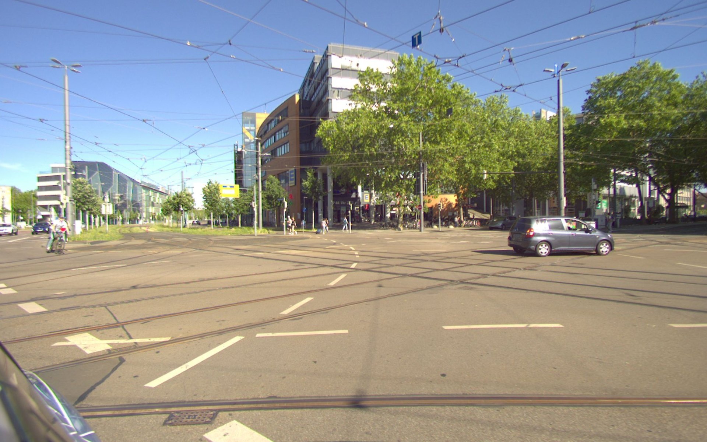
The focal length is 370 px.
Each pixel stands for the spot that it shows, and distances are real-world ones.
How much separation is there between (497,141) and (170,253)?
44.4 metres

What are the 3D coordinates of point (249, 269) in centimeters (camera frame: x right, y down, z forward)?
(-312, 152, 1156)

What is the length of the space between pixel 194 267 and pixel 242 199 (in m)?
62.7

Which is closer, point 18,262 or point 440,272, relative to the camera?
point 440,272

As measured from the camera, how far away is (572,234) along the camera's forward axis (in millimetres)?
13859

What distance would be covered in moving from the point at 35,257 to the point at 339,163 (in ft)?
103

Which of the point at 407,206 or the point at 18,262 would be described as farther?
the point at 407,206

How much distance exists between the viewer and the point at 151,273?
10696 millimetres

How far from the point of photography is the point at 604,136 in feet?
127

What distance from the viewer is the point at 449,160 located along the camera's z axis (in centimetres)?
4276

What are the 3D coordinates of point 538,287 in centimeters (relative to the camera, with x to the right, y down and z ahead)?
(427, 148, 823)

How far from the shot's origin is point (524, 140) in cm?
5810

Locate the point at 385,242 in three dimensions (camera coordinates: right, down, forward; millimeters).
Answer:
(2450, 1469, 23917)

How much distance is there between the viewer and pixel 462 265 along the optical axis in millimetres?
12228

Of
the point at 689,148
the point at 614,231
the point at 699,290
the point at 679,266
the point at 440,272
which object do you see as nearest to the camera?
the point at 699,290

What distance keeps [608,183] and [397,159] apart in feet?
73.9

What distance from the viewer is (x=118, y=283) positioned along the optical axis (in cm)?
906

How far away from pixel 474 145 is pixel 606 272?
134ft

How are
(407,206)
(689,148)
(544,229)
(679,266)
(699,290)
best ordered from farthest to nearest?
(689,148) > (407,206) > (544,229) > (679,266) > (699,290)

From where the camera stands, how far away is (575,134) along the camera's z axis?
1929 inches

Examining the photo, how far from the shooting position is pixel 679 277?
30.7 ft

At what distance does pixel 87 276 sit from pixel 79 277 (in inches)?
11.3

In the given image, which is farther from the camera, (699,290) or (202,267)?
(202,267)
